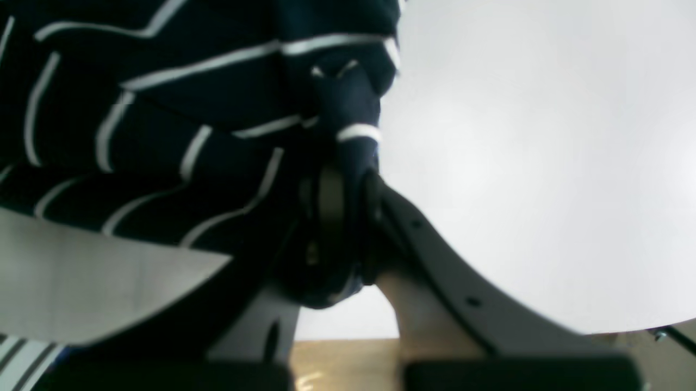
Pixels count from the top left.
* **measured depth of pixel (146, 137):** 5.1 inches
* **depth gap pixel (6, 224) vs pixel (464, 333):** 3.9 inches
* **farther target (pixel (196, 140), pixel (180, 312)):** pixel (196, 140)
